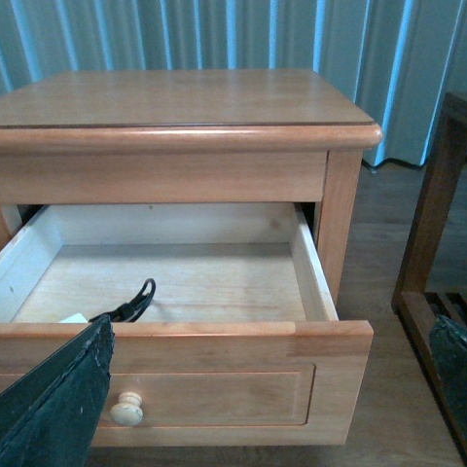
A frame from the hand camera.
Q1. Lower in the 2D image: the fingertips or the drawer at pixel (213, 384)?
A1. The drawer at pixel (213, 384).

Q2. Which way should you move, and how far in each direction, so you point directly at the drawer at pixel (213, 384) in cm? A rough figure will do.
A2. 2 cm left, 18 cm down.

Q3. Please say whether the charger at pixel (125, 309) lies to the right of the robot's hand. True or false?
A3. False.

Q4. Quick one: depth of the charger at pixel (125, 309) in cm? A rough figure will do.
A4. 42 cm.

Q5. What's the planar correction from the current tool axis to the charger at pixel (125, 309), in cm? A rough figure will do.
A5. 13 cm left, 21 cm down.

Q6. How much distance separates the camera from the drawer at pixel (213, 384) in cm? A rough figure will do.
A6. 30 cm.

